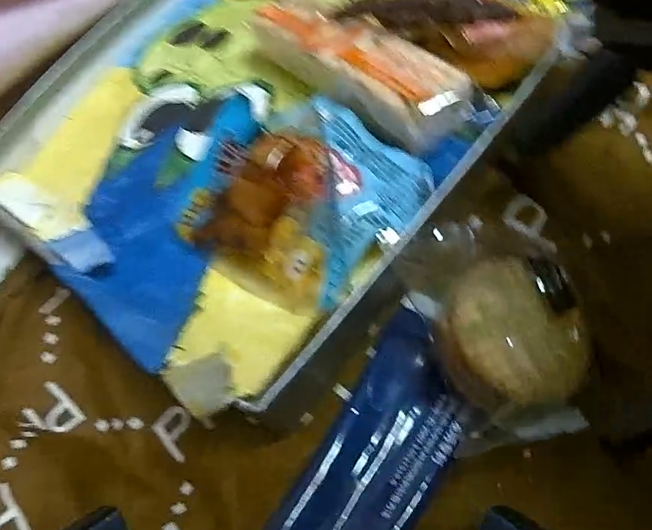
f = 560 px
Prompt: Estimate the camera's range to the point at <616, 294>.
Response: That's 17.9 centimetres.

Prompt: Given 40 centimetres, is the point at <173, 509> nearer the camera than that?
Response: Yes.

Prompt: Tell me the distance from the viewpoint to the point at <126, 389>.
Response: Roughly 22.0 centimetres.

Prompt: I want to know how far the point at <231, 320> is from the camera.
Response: It's 20.2 centimetres away.

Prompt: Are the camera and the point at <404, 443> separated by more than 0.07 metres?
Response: Yes.

